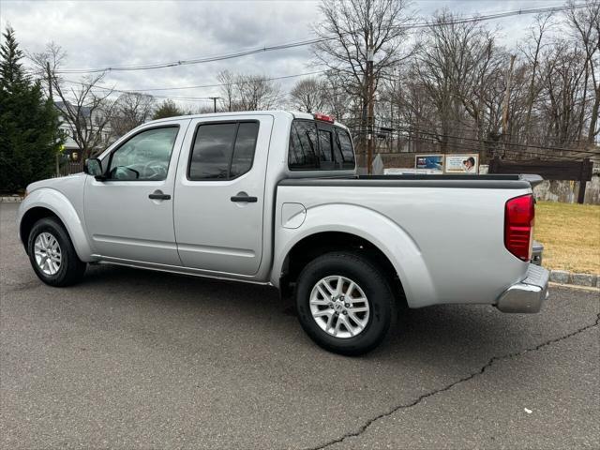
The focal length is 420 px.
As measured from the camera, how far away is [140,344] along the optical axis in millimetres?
3570

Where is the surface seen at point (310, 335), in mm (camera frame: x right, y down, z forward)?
(89, 909, 3473)

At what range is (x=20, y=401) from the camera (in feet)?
8.90

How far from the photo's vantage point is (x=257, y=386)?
2.93 m

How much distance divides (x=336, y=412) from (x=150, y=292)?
10.1 feet

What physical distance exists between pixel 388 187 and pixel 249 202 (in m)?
1.21

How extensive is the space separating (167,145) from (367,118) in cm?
1886

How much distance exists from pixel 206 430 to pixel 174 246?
2.03 m

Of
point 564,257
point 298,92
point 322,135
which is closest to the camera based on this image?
point 322,135

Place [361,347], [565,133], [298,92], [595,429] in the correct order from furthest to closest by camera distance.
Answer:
[298,92] → [565,133] → [361,347] → [595,429]

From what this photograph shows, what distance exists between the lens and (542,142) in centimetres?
3684

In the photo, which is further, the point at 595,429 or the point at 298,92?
the point at 298,92

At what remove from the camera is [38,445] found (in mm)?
2305

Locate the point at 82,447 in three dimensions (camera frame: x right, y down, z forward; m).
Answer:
(-1.19, 1.21, 2.29)

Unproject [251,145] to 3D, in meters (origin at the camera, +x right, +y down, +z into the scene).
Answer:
(-0.43, -0.71, 3.77)

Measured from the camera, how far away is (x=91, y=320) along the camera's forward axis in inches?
161

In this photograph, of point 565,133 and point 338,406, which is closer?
point 338,406

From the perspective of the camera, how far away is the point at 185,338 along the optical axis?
3703mm

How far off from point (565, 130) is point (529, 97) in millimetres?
4195

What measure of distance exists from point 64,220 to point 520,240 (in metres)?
4.57

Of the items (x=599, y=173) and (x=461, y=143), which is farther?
(x=461, y=143)

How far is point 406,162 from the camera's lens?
40.2 metres

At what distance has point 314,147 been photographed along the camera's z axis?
4.16 metres
